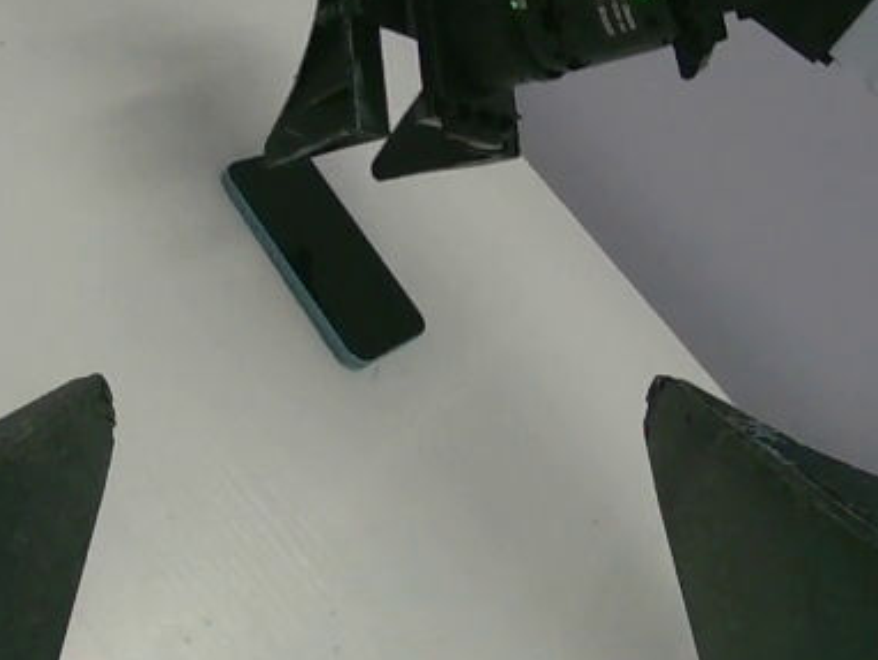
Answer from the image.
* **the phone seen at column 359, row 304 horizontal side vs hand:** Left
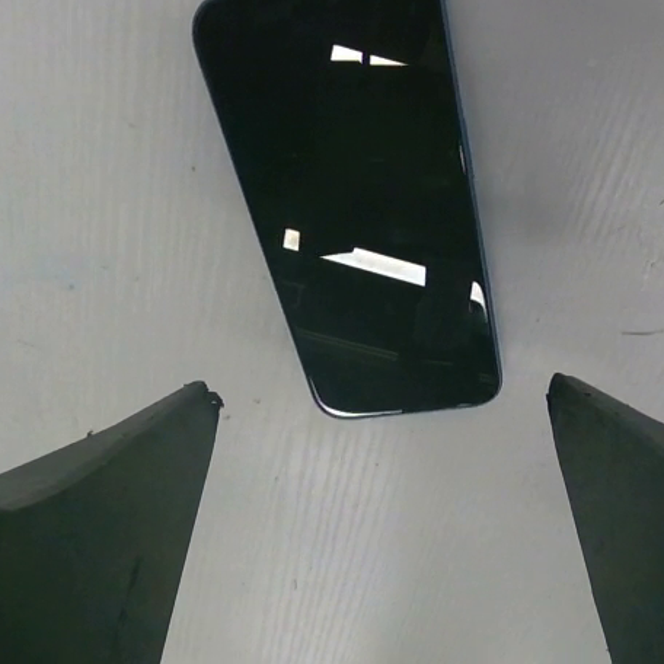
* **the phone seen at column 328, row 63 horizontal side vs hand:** Left
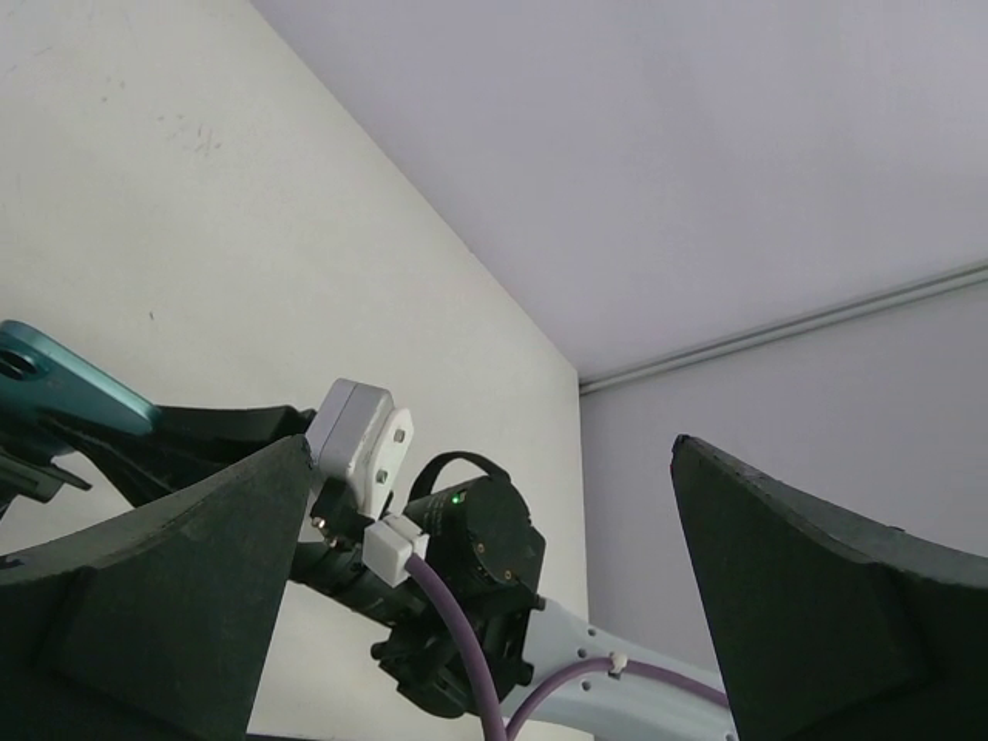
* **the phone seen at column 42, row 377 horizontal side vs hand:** Left
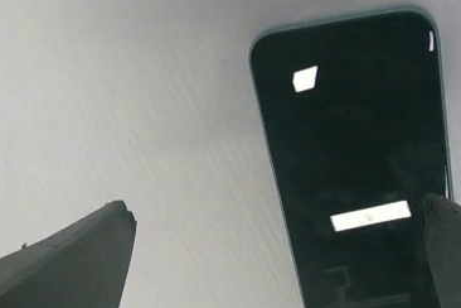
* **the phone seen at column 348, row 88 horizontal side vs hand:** Right
